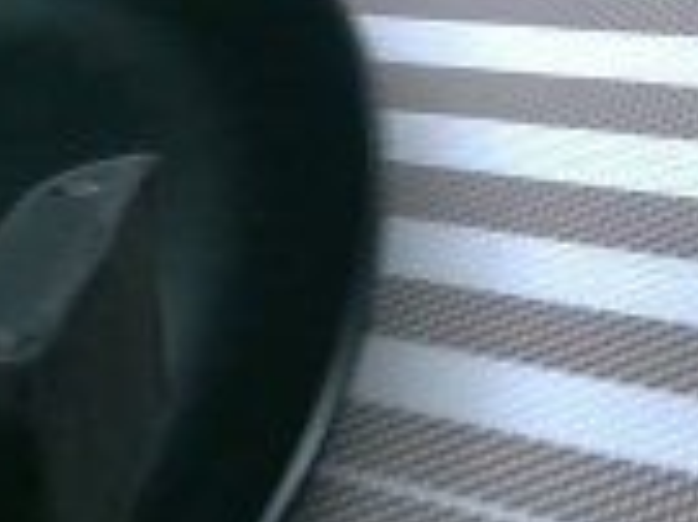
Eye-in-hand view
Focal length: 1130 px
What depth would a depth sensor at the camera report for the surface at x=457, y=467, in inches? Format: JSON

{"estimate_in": 6.7}

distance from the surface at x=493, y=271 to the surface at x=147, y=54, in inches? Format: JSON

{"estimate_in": 3.4}

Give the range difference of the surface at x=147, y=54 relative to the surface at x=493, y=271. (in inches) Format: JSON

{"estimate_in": 1.4}

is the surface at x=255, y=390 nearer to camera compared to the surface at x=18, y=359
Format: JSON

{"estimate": false}

